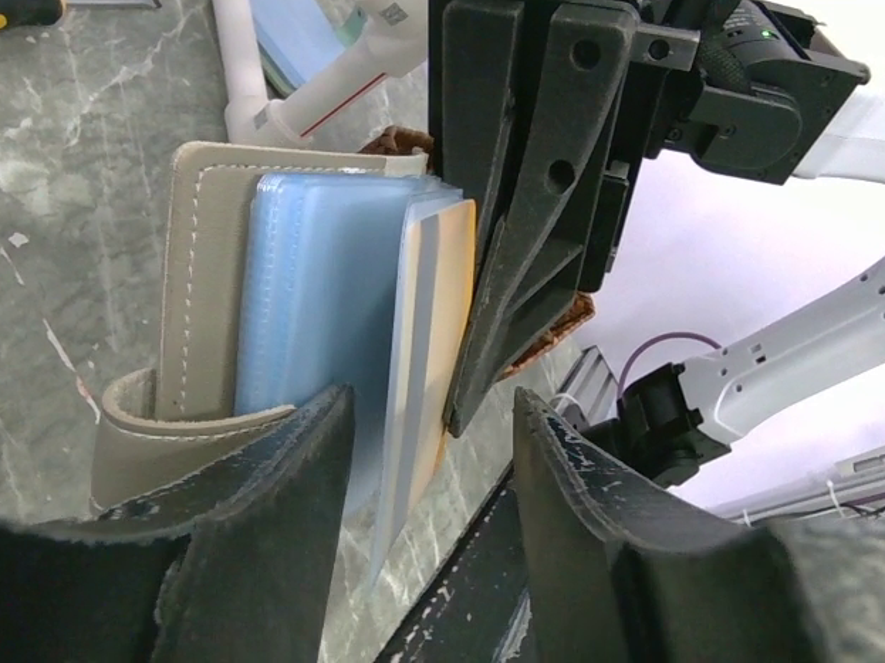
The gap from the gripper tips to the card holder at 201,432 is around 5.3 centimetres.
